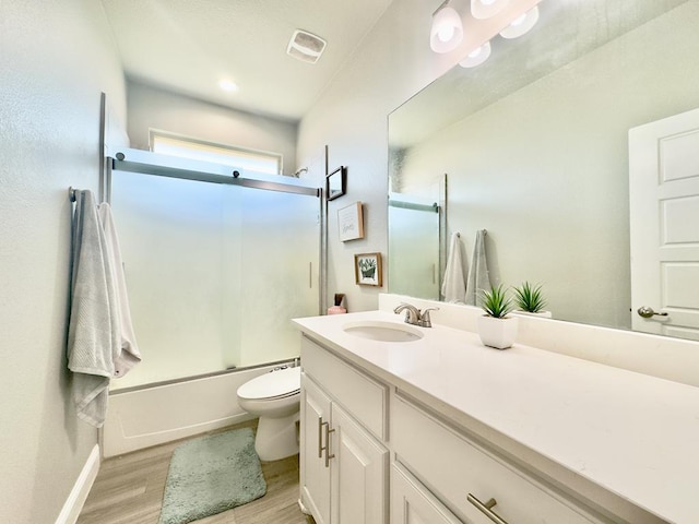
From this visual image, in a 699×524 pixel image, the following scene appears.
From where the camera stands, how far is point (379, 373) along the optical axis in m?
0.70

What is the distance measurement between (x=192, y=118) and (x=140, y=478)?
8.96 feet

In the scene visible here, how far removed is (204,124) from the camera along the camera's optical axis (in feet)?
8.31

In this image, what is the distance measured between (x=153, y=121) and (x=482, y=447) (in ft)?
10.2

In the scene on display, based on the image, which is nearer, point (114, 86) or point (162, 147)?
point (114, 86)

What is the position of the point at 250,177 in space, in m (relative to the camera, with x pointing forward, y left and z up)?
(2.29, 0.84, 0.72)

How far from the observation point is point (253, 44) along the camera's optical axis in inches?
72.4

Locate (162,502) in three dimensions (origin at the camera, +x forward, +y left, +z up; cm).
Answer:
(131, 91, -117)

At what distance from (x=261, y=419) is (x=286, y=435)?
7.2 inches

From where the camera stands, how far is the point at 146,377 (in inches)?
73.8

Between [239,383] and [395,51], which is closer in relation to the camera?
[395,51]

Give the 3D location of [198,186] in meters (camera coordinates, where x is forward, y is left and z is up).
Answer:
(2.13, 1.20, 0.60)

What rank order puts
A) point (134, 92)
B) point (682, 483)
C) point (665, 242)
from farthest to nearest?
point (134, 92) > point (665, 242) > point (682, 483)

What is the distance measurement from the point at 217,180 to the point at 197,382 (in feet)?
5.09

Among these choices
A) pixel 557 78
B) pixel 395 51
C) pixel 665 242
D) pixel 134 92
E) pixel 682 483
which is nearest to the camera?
pixel 682 483

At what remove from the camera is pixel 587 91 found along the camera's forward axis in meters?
0.81

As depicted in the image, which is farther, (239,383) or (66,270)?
(239,383)

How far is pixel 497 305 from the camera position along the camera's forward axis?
0.92 m

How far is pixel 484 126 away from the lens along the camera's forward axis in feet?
3.61

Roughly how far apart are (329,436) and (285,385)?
848 mm

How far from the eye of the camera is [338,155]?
2115 millimetres

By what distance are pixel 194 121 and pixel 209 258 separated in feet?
4.44

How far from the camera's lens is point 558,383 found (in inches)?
23.7
